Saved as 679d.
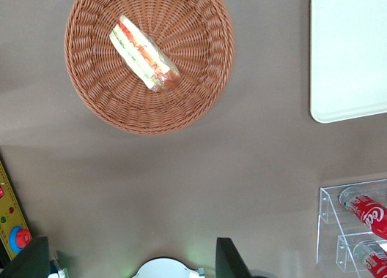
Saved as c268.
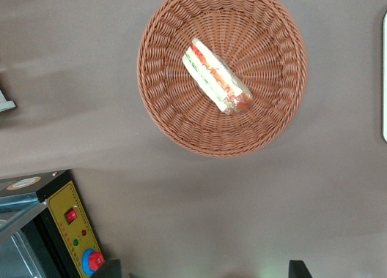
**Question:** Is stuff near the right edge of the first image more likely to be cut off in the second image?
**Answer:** Yes

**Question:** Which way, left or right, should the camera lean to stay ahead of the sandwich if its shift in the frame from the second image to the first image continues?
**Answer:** Left

